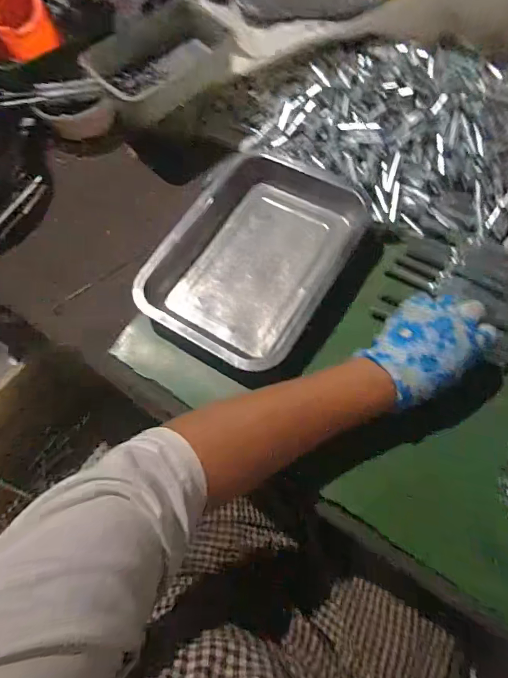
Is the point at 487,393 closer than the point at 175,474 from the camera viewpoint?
No

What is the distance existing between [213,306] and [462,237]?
0.303 metres

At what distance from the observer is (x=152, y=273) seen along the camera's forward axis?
460 millimetres

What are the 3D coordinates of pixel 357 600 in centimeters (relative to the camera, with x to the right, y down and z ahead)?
(11.5, 29.1, 46.0)

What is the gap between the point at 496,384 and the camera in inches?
16.47

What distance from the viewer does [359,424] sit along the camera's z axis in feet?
1.214

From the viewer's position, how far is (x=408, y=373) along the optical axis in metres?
0.366

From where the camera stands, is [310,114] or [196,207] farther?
[310,114]

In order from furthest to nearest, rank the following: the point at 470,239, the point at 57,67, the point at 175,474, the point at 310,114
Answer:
the point at 57,67 > the point at 310,114 > the point at 470,239 > the point at 175,474

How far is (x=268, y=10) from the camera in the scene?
670 mm

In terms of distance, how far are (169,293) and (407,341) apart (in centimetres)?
26.1

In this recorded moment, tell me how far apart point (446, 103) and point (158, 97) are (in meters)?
0.362

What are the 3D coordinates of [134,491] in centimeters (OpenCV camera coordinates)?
(-7.8, 9.9, 26.9)

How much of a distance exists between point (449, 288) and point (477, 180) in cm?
14.7

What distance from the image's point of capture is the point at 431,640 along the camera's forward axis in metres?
0.428

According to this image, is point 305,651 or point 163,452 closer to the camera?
point 163,452

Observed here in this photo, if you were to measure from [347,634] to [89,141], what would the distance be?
0.686 meters

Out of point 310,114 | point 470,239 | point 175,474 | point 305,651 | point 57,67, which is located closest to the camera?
point 175,474

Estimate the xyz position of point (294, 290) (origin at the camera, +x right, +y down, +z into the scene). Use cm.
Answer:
(4.7, -5.5, 47.3)

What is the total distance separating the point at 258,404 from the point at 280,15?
2.132 ft

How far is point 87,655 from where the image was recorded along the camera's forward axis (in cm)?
21.1

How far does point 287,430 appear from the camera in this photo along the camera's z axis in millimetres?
367

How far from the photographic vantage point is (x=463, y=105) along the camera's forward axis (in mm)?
500
